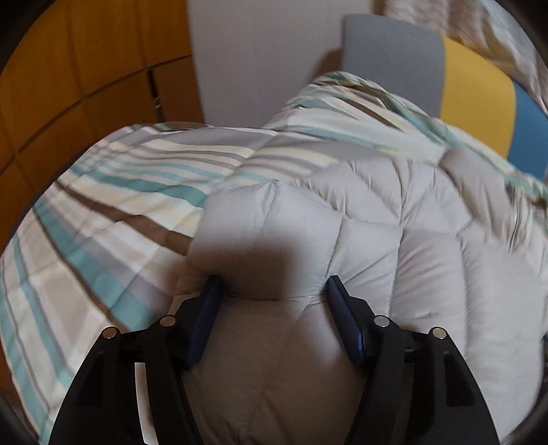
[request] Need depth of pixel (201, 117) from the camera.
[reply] The depth is 127.2 cm.
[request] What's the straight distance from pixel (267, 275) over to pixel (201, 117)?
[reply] Roughly 150.2 cm.
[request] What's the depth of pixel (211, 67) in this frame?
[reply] I'd say 99.9 cm.
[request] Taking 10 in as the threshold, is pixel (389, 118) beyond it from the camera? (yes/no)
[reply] yes
